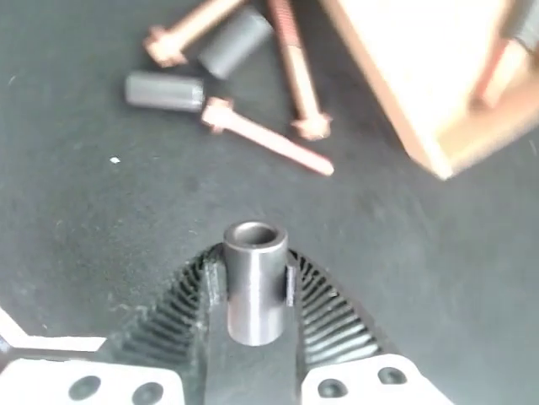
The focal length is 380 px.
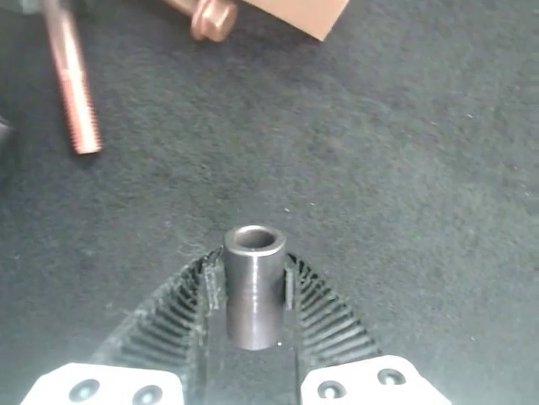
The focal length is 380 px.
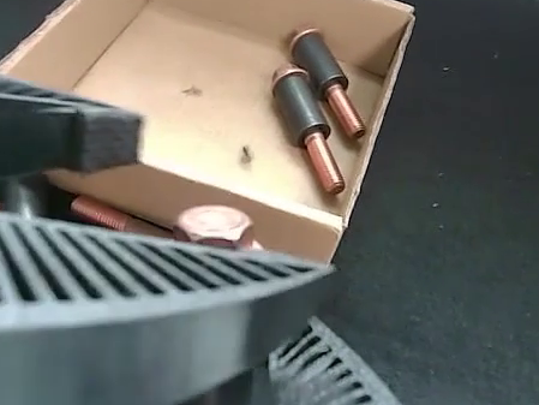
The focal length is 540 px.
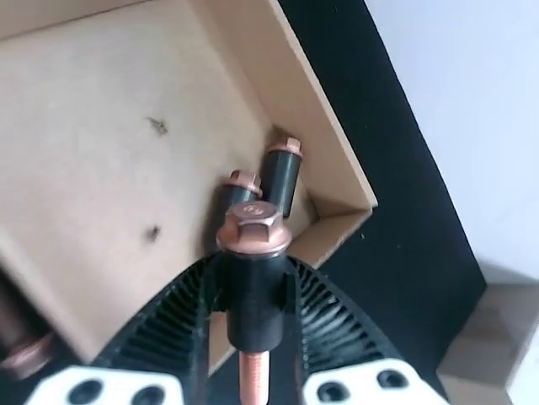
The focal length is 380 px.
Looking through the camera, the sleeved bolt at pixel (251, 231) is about 11cm away.
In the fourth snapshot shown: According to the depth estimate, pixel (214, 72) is 23cm from the camera.
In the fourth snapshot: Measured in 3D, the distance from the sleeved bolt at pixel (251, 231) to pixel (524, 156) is 27cm.
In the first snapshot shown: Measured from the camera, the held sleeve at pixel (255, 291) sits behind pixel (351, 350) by 3cm.
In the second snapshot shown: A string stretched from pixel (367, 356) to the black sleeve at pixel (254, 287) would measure 4cm.
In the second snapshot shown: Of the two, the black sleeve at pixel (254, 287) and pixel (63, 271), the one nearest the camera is the black sleeve at pixel (254, 287).
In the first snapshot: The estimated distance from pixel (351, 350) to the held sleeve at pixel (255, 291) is 4cm.
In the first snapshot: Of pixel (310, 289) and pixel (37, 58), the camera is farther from pixel (37, 58).
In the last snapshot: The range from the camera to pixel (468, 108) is 29cm.
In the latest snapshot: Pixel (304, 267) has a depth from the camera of 12cm.
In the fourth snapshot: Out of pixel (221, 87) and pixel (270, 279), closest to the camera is pixel (270, 279).
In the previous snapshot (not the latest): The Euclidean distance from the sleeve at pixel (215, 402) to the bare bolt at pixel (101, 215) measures 14cm.
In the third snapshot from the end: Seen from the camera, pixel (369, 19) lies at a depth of 17cm.
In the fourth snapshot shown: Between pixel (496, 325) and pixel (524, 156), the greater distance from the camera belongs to pixel (496, 325).
